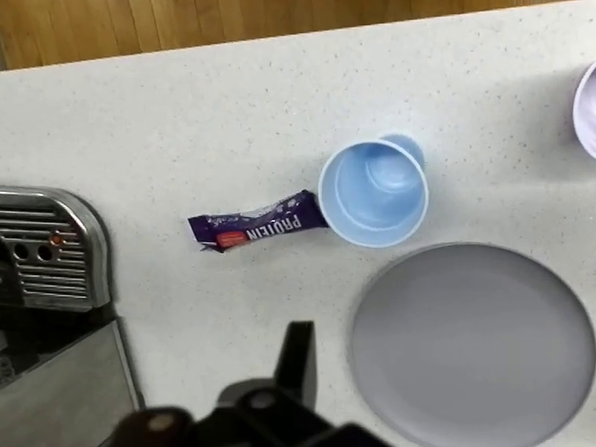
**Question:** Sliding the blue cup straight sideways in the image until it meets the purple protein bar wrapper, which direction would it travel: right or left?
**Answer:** Left

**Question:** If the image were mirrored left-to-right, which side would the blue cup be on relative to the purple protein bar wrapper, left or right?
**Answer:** Left

